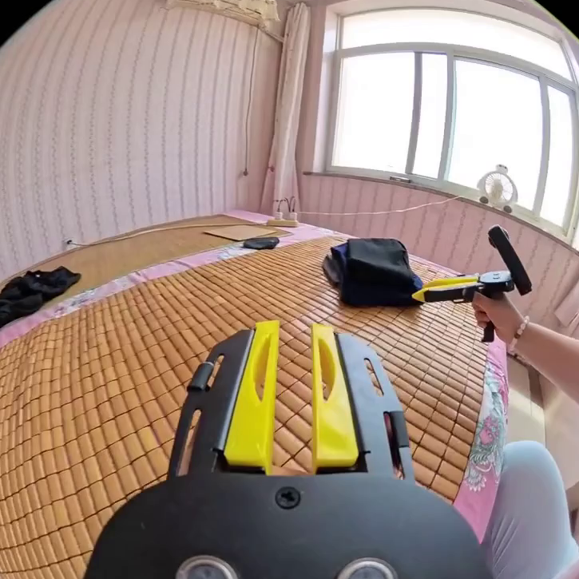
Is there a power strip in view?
yes

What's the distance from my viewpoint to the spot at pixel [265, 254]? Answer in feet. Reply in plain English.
It's about 4 feet away.

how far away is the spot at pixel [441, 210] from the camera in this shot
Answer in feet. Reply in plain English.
Maybe 6 feet.

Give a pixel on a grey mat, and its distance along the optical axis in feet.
I can't spot any grey mat.

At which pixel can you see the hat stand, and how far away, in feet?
I can't see the hat stand here.

